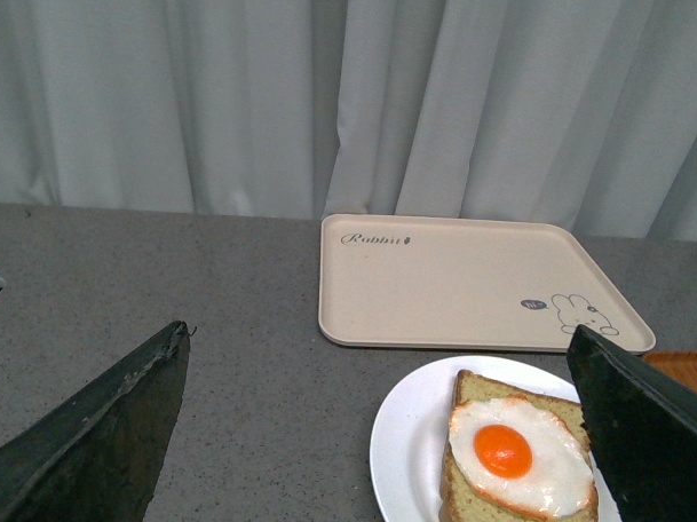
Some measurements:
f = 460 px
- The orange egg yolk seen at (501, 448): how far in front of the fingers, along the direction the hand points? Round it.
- About 15 cm, forward only.
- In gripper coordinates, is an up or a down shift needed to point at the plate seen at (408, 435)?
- To aim directly at the plate seen at (408, 435), the end effector must shift, in its own frame, down.
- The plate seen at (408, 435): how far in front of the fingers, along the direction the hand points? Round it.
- About 17 cm, forward only.
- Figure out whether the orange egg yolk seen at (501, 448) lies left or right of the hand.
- Hmm, right.
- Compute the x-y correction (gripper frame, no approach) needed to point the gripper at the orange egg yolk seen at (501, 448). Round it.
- The gripper should go 12 cm to the right and 23 cm down.
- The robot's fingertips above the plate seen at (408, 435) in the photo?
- Yes.
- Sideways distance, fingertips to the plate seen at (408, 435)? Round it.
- It's 5 cm to the right.
